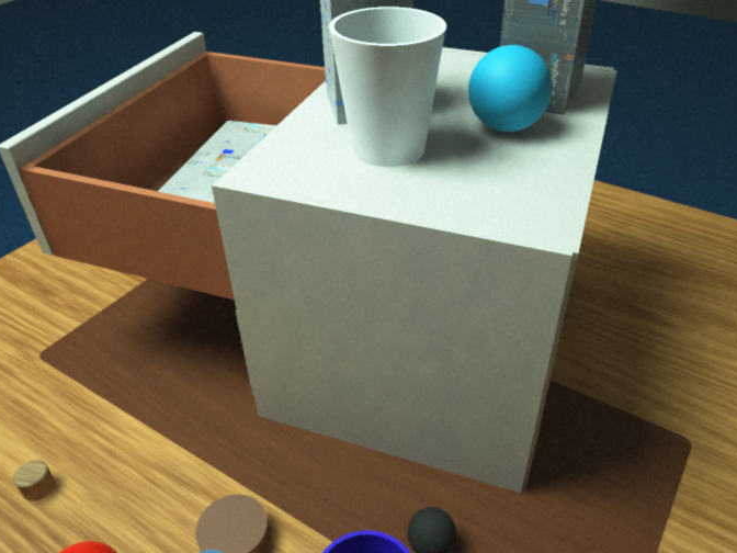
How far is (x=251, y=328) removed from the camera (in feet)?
1.866

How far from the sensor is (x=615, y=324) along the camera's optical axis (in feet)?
2.421

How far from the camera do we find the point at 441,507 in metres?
0.565

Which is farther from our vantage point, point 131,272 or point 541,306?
point 131,272

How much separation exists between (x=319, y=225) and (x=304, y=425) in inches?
9.58

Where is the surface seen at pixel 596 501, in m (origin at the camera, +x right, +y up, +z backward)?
(0.199, -0.198, -0.563)

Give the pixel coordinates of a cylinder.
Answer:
(34, 480)

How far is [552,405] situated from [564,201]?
0.880 ft

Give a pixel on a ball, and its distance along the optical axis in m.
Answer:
[431, 531], 0.507 m

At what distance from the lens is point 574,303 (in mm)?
768

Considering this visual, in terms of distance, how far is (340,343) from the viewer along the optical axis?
539mm

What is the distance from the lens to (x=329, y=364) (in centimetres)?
56.1

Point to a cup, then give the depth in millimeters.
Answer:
[387,80], 448 millimeters

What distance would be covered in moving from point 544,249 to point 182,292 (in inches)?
20.33

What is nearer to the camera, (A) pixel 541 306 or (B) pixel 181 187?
(A) pixel 541 306

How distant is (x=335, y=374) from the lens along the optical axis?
56.6 centimetres

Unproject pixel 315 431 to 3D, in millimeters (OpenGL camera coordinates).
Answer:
(-51, -150, -630)

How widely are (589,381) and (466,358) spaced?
0.240 meters

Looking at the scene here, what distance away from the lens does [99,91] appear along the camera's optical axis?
65.0cm

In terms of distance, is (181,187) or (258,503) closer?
(258,503)
